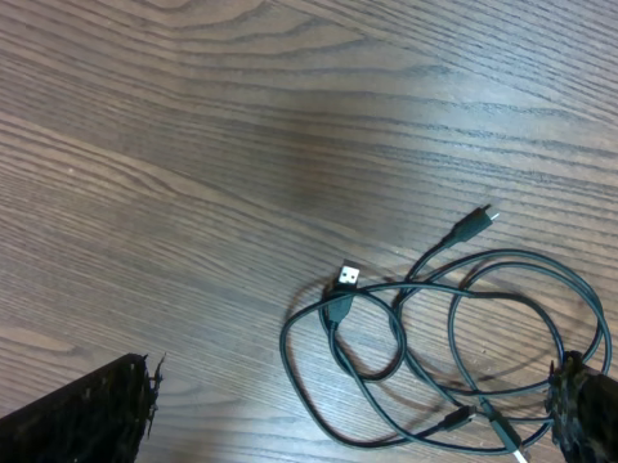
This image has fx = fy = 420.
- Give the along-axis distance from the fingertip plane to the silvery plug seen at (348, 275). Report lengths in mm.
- 179 mm or so.
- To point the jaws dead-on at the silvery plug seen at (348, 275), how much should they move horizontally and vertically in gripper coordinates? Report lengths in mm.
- Move 6 mm to the left and 84 mm down.
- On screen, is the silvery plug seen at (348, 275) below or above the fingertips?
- In the image, the silvery plug seen at (348, 275) is above the fingertips.
